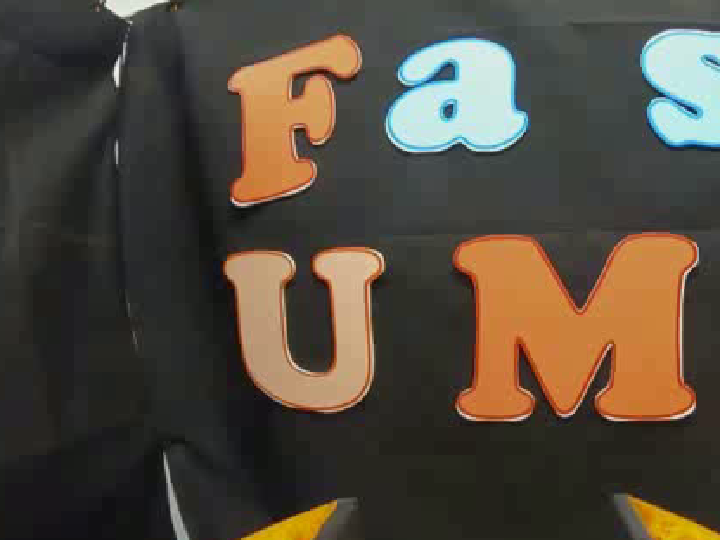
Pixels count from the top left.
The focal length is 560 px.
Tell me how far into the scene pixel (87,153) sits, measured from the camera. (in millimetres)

1065 millimetres.

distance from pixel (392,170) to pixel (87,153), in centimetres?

67.4 centimetres.

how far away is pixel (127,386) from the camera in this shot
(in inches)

40.8 inches.

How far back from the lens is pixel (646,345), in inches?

27.1 inches.

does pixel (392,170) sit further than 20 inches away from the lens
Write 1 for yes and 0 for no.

1

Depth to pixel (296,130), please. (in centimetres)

99.7 centimetres.

